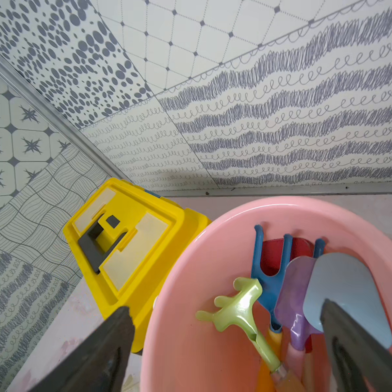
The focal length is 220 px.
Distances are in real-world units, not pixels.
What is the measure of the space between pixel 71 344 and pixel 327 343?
62.0 centimetres

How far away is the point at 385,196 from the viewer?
1.053 ft

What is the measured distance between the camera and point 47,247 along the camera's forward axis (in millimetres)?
684

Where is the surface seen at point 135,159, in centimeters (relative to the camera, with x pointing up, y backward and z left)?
(10.4, -69.7, 17.7)

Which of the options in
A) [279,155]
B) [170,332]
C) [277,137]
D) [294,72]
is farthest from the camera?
[279,155]

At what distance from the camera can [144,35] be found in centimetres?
36.5

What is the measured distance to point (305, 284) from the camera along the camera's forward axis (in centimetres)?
19.5

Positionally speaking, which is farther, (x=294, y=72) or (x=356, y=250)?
(x=294, y=72)

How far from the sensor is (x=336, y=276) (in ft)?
0.579

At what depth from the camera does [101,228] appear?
43.6 cm

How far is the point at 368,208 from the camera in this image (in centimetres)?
32.5

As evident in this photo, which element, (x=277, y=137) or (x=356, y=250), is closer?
(x=356, y=250)

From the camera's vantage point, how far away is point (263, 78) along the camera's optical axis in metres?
0.319

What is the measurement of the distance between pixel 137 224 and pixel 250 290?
19.5cm

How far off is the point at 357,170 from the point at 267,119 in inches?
7.26

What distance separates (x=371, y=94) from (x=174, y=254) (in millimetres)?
327

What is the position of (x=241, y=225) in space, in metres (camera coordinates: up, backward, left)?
(-0.030, -0.241, -0.052)
